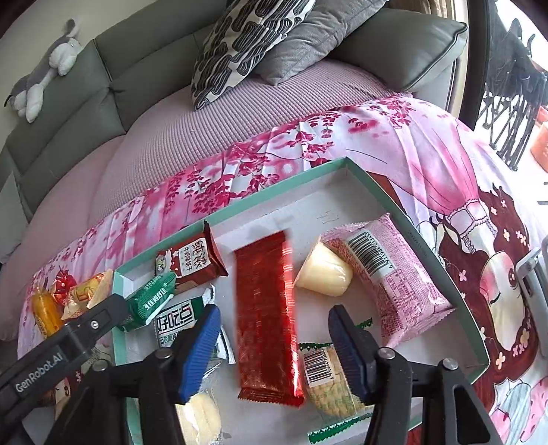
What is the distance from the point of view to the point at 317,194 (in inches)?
9.46

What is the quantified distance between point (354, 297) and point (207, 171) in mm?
261

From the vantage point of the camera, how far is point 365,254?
0.497 feet

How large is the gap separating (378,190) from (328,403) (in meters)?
0.180

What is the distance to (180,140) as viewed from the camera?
1.307 feet

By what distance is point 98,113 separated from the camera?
2.191 ft

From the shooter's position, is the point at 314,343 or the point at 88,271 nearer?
the point at 314,343

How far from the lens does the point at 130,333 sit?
0.630ft

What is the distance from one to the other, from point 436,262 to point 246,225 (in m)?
0.184

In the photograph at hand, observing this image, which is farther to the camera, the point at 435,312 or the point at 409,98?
the point at 409,98

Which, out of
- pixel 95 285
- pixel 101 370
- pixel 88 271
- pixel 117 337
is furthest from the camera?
pixel 88 271

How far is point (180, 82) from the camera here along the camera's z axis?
689 millimetres

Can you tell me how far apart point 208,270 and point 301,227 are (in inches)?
3.84

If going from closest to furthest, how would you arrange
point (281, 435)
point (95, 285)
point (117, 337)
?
point (281, 435) < point (117, 337) < point (95, 285)

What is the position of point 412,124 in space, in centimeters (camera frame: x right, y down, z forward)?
(20.5, -15.3, 27.5)

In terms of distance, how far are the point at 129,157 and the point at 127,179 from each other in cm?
8.8

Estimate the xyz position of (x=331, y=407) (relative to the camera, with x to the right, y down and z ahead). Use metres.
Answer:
(0.038, 0.117, 0.108)

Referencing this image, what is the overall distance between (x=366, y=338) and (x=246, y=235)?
0.175 m

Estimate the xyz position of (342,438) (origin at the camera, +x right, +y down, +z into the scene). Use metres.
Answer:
(0.052, 0.156, 0.105)

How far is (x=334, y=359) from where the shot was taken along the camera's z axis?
0.128m

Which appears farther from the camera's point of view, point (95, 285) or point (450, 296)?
point (95, 285)

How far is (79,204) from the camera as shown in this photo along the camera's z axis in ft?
1.570

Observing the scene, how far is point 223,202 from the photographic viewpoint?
27.1 centimetres
